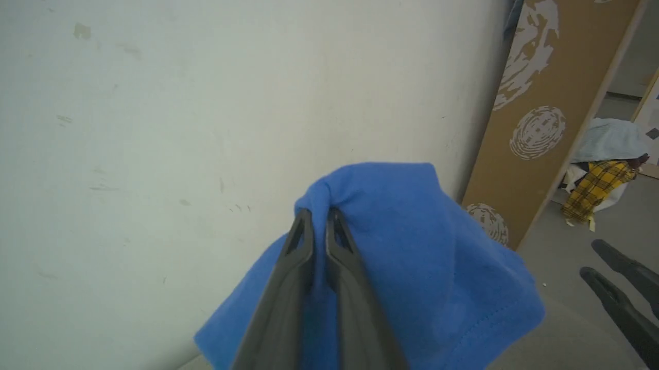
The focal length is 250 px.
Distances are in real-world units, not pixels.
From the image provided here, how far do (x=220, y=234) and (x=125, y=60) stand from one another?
307 millimetres

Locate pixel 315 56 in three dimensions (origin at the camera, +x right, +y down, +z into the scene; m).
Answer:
(-0.022, -0.214, 0.443)

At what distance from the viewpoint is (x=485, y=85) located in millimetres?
828

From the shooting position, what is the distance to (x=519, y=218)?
0.89m

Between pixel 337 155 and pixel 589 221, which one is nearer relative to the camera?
pixel 337 155

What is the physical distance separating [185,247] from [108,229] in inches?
4.61

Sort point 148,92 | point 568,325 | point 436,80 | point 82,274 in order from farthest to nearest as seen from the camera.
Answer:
point 436,80 → point 568,325 → point 82,274 → point 148,92

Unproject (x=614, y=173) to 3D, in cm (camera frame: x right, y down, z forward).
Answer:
(115.3, -2.4, 97.1)

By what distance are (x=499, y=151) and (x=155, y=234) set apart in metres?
1.00

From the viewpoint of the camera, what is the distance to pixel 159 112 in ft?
1.12

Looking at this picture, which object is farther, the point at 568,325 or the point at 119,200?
the point at 568,325

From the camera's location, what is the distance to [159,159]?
0.36 m

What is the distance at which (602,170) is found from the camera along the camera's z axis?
3.293 feet

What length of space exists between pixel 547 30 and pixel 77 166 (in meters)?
1.03

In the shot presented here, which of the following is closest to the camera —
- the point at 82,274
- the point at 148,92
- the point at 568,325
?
the point at 148,92

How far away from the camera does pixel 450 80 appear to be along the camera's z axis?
27.58 inches

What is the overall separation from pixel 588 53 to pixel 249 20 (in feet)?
2.62

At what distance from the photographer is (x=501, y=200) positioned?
93.0 cm

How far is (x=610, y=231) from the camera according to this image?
1.03 meters

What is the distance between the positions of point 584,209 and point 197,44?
4.963 feet

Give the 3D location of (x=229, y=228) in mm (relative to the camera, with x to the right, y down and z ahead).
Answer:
(-188, 94, 483)

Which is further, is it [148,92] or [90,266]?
[90,266]

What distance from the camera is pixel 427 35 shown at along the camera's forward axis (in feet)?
1.91
